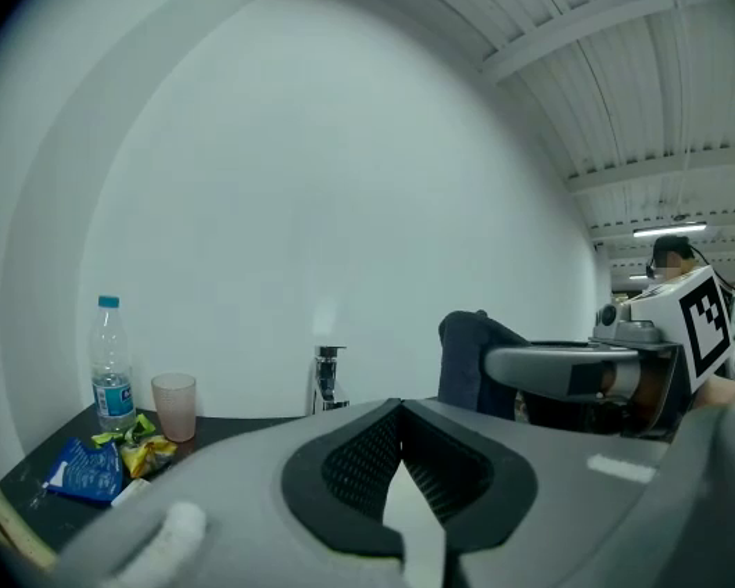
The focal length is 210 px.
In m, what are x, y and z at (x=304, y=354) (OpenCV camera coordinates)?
(-0.138, 0.129, 0.440)

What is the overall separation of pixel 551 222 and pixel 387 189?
5.016 feet

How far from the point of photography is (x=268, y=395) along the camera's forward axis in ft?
1.30

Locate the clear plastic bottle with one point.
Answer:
(111, 364)

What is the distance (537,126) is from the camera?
1322 mm

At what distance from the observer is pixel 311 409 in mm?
430

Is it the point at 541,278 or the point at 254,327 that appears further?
the point at 541,278

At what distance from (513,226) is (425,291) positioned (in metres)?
0.73

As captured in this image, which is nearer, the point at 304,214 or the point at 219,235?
the point at 219,235

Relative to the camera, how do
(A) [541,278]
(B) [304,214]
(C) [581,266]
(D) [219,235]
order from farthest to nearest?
(C) [581,266] > (A) [541,278] > (B) [304,214] > (D) [219,235]

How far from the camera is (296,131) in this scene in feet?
1.46

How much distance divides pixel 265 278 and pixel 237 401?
0.836 feet

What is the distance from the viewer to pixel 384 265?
54.8cm

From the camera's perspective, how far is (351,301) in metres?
0.50

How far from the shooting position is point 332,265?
1.580 ft

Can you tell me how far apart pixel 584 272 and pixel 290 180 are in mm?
3217

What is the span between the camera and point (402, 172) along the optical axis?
0.59 m

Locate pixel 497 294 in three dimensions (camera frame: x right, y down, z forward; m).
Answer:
(0.549, 0.000, 0.786)
